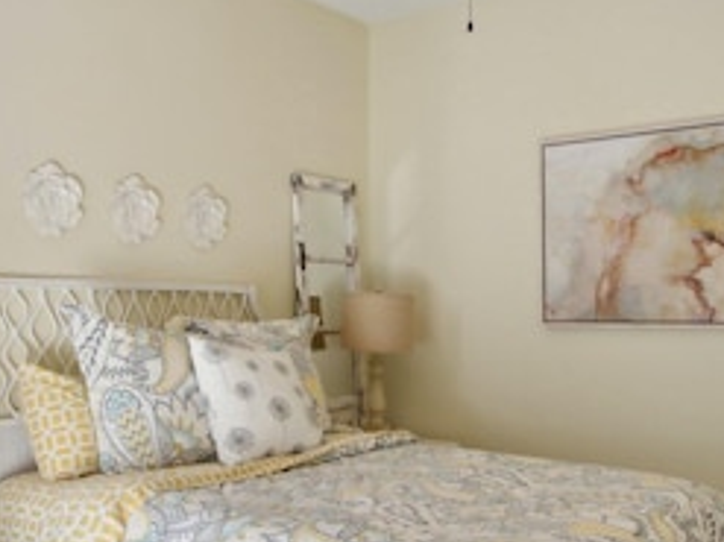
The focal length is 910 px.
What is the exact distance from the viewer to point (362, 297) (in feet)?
13.0

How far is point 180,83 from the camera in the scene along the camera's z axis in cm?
359

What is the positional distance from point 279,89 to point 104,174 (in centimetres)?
108

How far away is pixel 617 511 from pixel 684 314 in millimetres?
1650

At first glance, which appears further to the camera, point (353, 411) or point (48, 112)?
point (353, 411)

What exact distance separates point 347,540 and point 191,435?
0.99m

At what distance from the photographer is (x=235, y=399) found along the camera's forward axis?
8.93 ft

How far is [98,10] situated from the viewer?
10.8ft

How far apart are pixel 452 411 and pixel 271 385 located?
1584 millimetres

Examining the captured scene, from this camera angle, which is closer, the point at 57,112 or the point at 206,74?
the point at 57,112

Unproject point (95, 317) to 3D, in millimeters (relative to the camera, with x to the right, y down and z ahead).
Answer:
(-859, 153, 2862)

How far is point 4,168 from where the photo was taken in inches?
115

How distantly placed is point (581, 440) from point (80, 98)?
240 cm

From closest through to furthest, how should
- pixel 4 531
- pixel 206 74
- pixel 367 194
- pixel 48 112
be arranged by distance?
pixel 4 531, pixel 48 112, pixel 206 74, pixel 367 194

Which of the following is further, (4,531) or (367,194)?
(367,194)

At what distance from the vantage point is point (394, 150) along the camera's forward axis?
14.7 ft

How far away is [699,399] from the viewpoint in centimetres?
355

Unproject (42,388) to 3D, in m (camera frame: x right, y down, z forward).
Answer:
(-0.97, 0.36, 2.69)

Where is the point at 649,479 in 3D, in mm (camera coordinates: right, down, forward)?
(774, 569, 2472)

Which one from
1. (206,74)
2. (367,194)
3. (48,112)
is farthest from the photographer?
(367,194)

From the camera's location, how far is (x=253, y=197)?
12.8 feet

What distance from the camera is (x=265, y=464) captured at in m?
2.64

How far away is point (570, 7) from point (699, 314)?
1.39 m
